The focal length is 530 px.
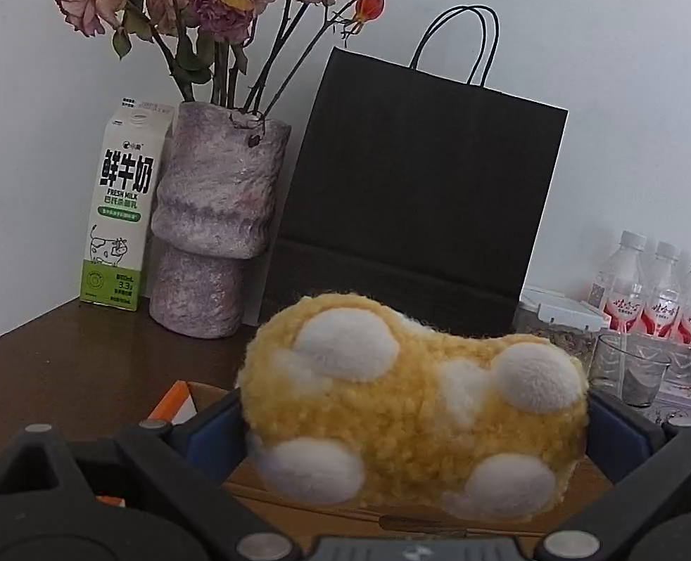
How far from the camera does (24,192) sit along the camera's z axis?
63.9 centimetres

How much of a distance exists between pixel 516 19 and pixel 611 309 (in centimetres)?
37.7

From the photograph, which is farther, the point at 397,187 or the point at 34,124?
the point at 34,124

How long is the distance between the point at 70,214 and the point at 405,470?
666mm

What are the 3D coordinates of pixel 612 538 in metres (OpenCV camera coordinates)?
(0.034, 0.035, 0.058)

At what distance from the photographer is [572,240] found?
0.613 m

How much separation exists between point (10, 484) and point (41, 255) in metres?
0.690

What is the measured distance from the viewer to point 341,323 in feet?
0.397

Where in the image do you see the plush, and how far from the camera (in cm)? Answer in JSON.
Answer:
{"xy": [417, 413], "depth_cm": 11.5}

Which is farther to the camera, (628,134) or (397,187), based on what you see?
(628,134)

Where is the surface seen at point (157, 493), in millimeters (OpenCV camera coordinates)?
(-32, 35, 77)

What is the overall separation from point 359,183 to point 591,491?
1.142ft

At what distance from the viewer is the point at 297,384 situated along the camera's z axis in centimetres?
11.7

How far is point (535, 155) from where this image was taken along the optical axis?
48.8 cm

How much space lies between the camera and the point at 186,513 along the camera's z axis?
7.0 centimetres

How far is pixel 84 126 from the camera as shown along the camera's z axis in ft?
2.027

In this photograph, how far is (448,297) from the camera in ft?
1.707

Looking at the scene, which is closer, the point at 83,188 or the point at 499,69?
the point at 499,69
